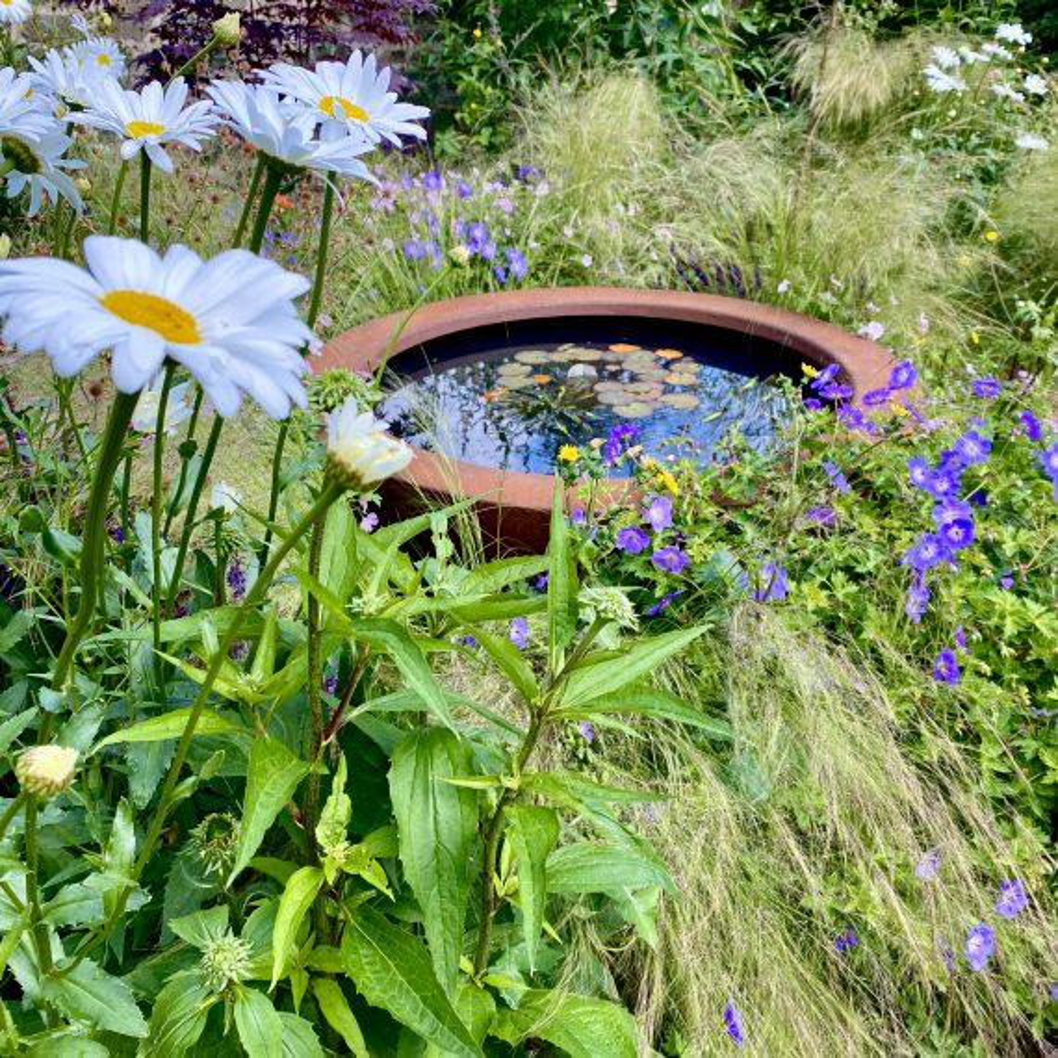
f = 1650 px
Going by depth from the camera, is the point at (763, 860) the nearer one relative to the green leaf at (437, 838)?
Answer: No.
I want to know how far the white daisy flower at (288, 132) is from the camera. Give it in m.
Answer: 0.736 meters.
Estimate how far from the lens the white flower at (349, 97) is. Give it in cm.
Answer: 84.2 centimeters.
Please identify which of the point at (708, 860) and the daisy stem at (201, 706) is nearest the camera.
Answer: The daisy stem at (201, 706).
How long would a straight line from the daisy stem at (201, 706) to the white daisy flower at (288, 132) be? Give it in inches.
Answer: 10.5 inches.
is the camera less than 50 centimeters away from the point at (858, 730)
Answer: No.
